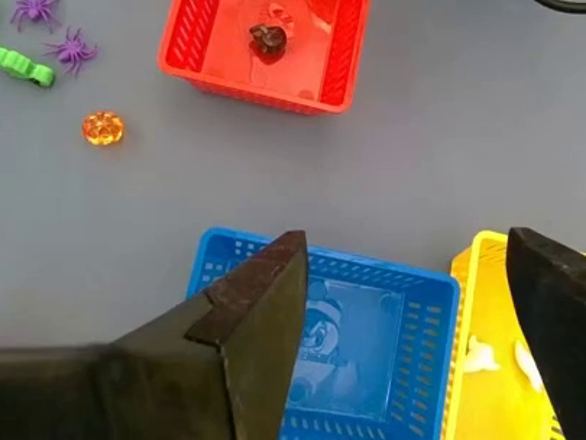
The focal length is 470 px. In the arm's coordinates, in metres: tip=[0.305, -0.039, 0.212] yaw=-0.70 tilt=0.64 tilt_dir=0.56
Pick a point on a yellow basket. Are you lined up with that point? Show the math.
Yellow basket: at (508, 340)
Where the gripper would land if lowered straight down: (305, 281)
Gap right in the picture ≈ 0.149 m
Gap up in the picture ≈ -0.042 m
Picture right, in the arm's axes = (cos(yaw), sin(yaw)) = (cos(-0.70), sin(-0.70)) = (0.765, -0.644)
Picture up, in the arm's axes = (-sin(yaw), cos(yaw)) = (0.644, 0.765)
Move = gap right * picture right + gap up * picture up = 0.149 * (0.765, -0.644) + (-0.042) * (0.644, 0.765) = (0.087, -0.128) m
New position = tip + move = (0.305, -0.039) + (0.087, -0.128) = (0.392, -0.167) m
Length of the move = sqrt(0.087^2 + (-0.128)^2) = 0.155 m
Lined up (within 0.02 m)? 0.155 >= 0.02, so no
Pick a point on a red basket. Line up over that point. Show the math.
Red basket: at (269, 12)
Where the gripper would land if lowered straight down: (305, 281)
Gap right in the picture ≈ -0.033 m
Gap up in the picture ≈ 0.191 m
Picture right, in the arm's axes = (cos(yaw), sin(yaw)) = (cos(-0.70), sin(-0.70)) = (0.765, -0.644)
Picture up, in the arm's axes = (-sin(yaw), cos(yaw)) = (0.644, 0.765)
Move = gap right * picture right + gap up * picture up = -0.033 * (0.765, -0.644) + 0.191 * (0.644, 0.765) = (0.098, 0.167) m
New position = tip + move = (0.305, -0.039) + (0.098, 0.167) = (0.403, 0.128) m
Length of the move = sqrt(0.098^2 + 0.167^2) = 0.194 m
Lined up before the move (within 0.02 m)? 0.194 >= 0.02, so no
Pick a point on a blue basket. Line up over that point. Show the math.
Blue basket: at (336, 310)
Where the gripper would land if lowered straight down: (305, 281)
Gap right in the picture ≈ 0.021 m
Gap up in the picture ≈ -0.019 m
Picture right, in the arm's axes = (cos(yaw), sin(yaw)) = (cos(-0.70), sin(-0.70)) = (0.765, -0.644)
Picture up, in the arm's axes = (-sin(yaw), cos(yaw)) = (0.644, 0.765)
Move = gap right * picture right + gap up * picture up = 0.021 * (0.765, -0.644) + (-0.019) * (0.644, 0.765) = (0.004, -0.028) m
New position = tip + move = (0.305, -0.039) + (0.004, -0.028) = (0.309, -0.067) m
Length of the move = sqrt(0.004^2 + (-0.028)^2) = 0.028 m
Lined up before the move (within 0.02 m)? 0.028 >= 0.02, so no
